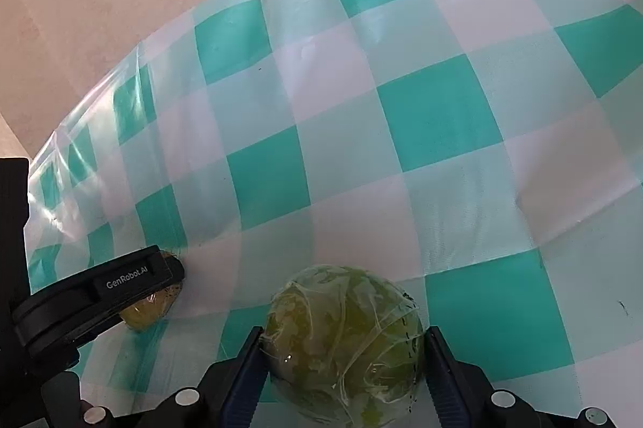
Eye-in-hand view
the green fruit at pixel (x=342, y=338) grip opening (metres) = 0.052
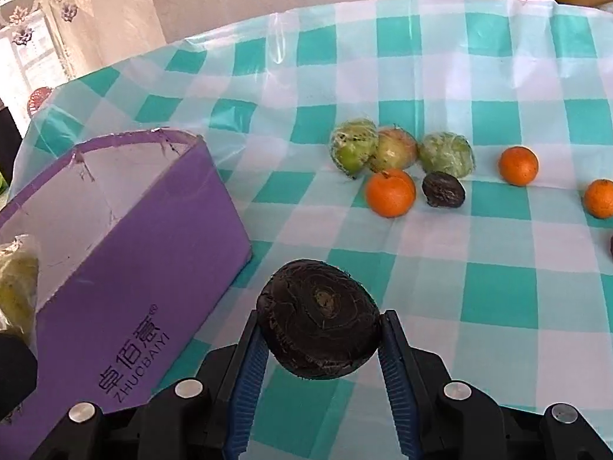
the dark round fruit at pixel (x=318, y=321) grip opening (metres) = 0.041
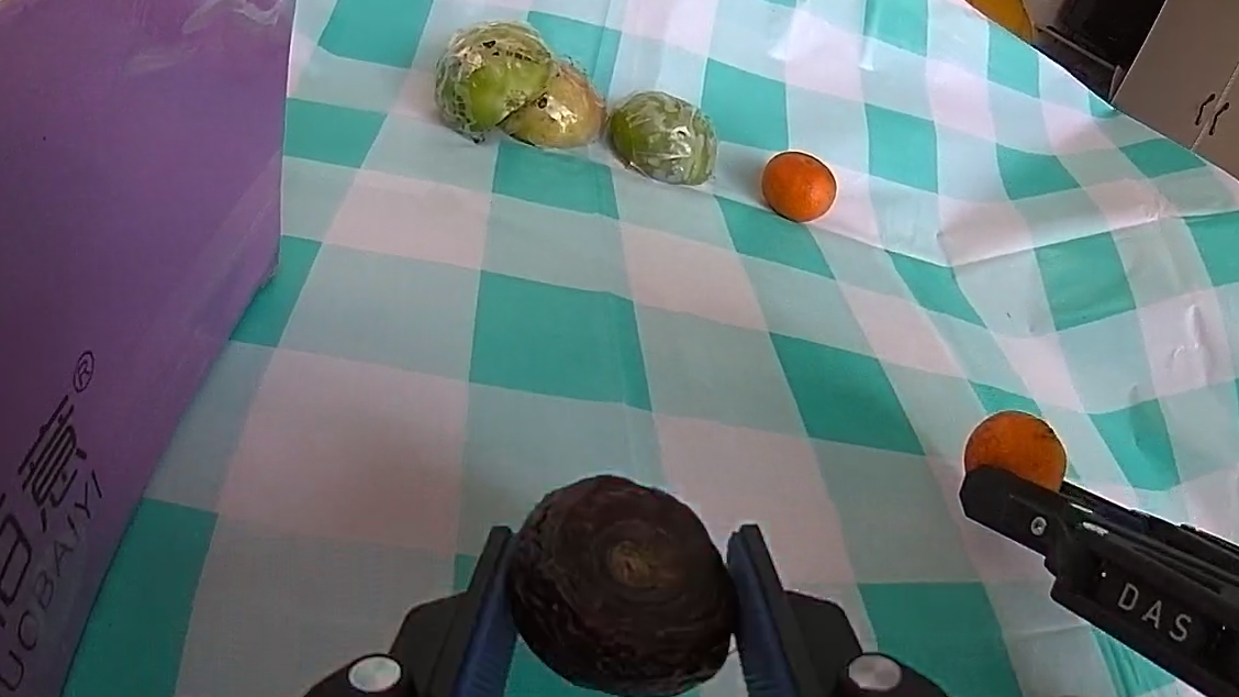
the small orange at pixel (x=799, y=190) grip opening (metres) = 0.041
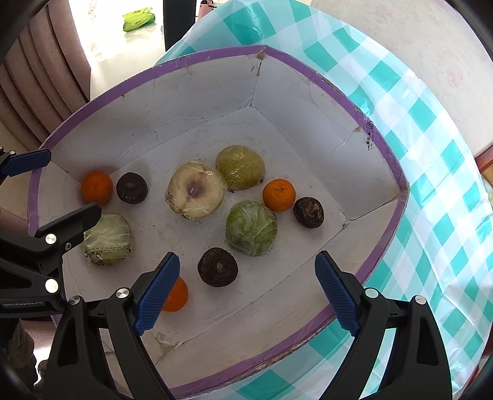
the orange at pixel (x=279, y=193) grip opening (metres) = 0.037
